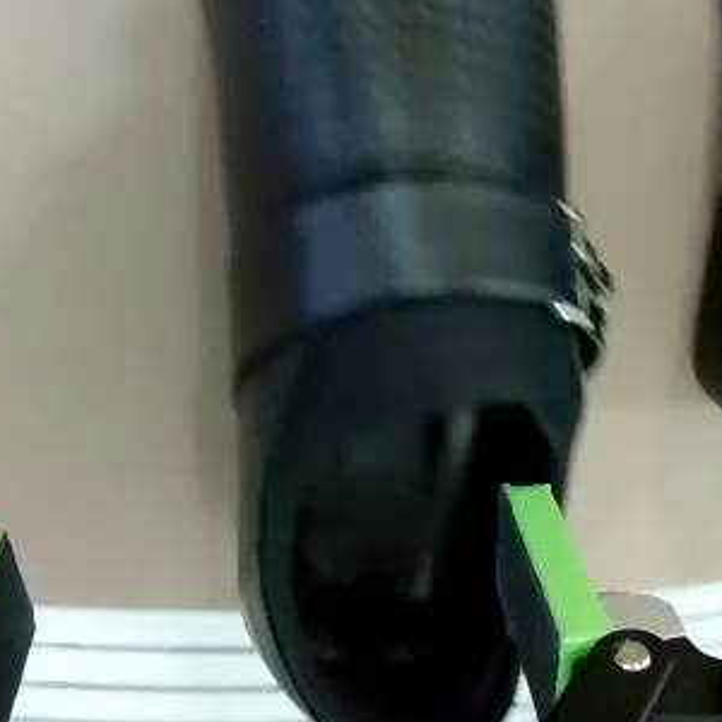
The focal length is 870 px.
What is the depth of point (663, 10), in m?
0.225
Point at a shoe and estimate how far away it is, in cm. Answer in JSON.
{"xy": [419, 282], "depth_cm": 14.2}
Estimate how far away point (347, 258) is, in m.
0.146
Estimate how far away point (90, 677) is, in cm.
44.4
